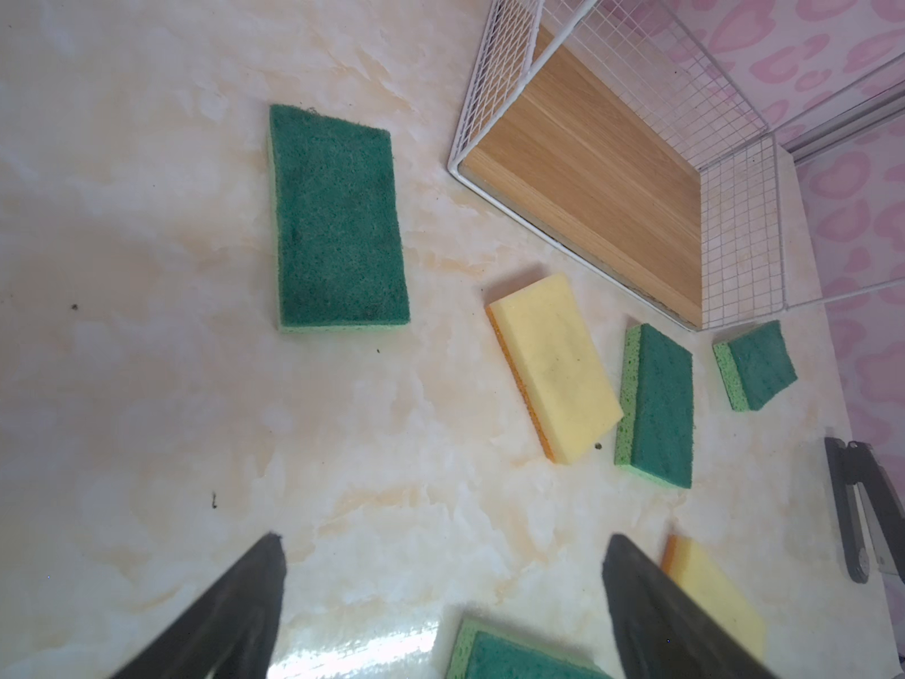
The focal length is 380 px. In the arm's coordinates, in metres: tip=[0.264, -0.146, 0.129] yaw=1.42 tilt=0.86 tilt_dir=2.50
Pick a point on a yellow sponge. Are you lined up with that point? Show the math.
Yellow sponge: at (539, 326)
Going straight down, the gripper lands at: (322, 502)
Error right in the image ≈ 0.135 m
Error up in the image ≈ 0.101 m
Image right, in the arm's axes = (cos(yaw), sin(yaw)) = (cos(1.42), sin(1.42)) = (0.150, 0.989)
Image up, in the arm's axes = (-sin(yaw), cos(yaw)) = (-0.989, 0.150)
Move = error right · image right + error up · image up = 0.135 · (0.150, 0.989) + 0.101 · (-0.989, 0.150) = (-0.080, 0.149) m
Goal = tip + move = (0.264, -0.146) + (-0.080, 0.149) = (0.184, 0.003) m
Length of the move = √((-0.080)² + 0.149²) = 0.169 m
Lined up (within 0.02 m)? 0.169 ≥ 0.02, so no
